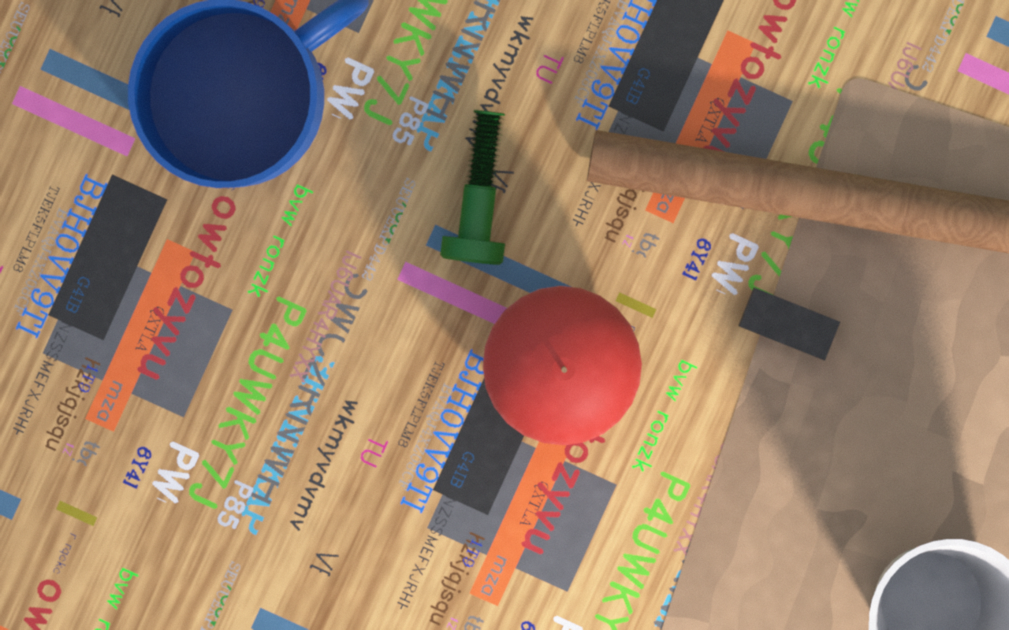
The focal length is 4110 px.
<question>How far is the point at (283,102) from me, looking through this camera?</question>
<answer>approx. 6.5 ft</answer>
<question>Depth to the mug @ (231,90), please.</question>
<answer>approx. 6.5 ft</answer>
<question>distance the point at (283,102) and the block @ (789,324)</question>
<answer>approx. 0.9 ft</answer>
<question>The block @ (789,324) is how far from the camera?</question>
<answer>approx. 6.5 ft</answer>
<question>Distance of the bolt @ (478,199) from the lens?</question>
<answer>approx. 6.4 ft</answer>
